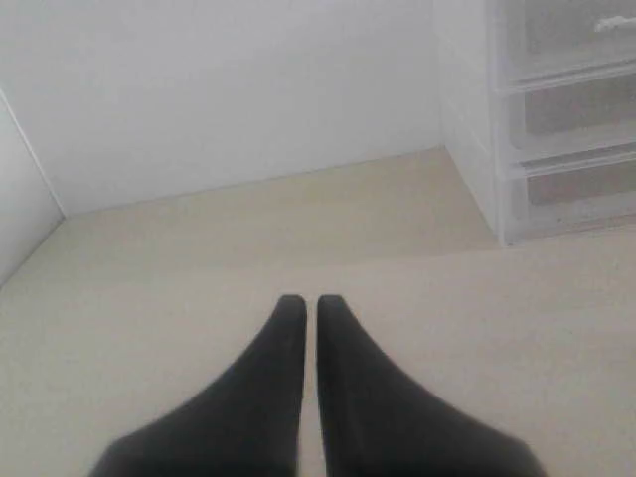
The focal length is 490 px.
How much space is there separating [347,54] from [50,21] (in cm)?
36.8

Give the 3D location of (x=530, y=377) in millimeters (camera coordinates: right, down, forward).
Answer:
(141, 106, 324)

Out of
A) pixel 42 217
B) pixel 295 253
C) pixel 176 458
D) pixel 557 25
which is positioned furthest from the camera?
pixel 42 217

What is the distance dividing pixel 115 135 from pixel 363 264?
0.42 m

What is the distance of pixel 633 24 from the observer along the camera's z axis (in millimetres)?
372

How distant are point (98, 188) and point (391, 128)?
1.418 feet

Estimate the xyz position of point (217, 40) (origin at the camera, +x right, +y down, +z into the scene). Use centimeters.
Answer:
(-12.3, -21.8, 60.9)

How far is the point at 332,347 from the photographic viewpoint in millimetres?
89

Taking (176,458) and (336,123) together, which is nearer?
(176,458)

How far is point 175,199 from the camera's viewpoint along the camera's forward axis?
71.6 centimetres

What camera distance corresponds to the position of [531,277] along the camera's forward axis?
0.41 metres

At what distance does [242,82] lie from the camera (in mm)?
636

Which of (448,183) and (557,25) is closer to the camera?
(557,25)

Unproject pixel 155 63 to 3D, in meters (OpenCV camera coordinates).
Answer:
(-0.205, -0.196, 0.628)

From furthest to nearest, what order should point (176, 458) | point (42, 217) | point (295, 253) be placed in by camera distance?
point (42, 217), point (295, 253), point (176, 458)

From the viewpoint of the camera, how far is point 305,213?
589 mm

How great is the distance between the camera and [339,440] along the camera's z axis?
64mm

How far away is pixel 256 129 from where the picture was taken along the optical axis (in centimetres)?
66.9

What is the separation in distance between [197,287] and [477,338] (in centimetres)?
27.8

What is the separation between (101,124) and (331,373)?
0.68m

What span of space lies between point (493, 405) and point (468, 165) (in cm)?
28.6

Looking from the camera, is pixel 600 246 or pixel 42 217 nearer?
pixel 600 246

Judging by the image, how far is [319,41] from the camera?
1.986 ft
